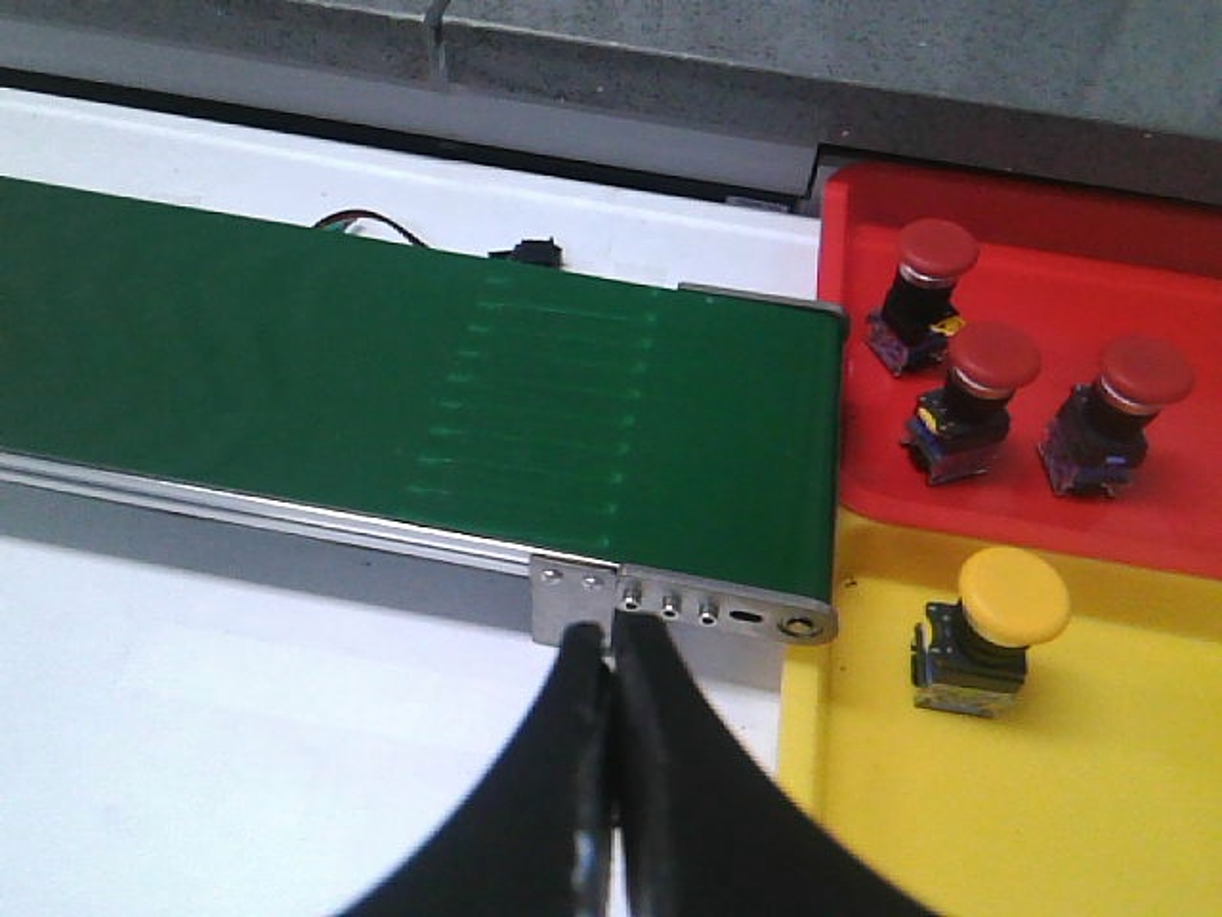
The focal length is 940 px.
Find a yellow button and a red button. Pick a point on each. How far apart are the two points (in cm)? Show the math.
Yellow button: at (1016, 600), depth ≈ 33.0 cm
Red button: at (940, 249), depth ≈ 44.4 cm
Offset in the image plane ≈ 14.6 cm
Depth offset = 44.4 - 33.0 = 11.4 cm
Total distance = √(offset in the image plane² + depth offset²) = √(14.6² + 11.4²) = 18.5 cm
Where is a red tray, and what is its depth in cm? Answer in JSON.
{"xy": [1083, 268], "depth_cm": 55.7}
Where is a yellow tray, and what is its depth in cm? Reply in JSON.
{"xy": [1075, 803], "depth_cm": 36.4}
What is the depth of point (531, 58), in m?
0.524
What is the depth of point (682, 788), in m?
0.076
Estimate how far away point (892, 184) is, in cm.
54.9
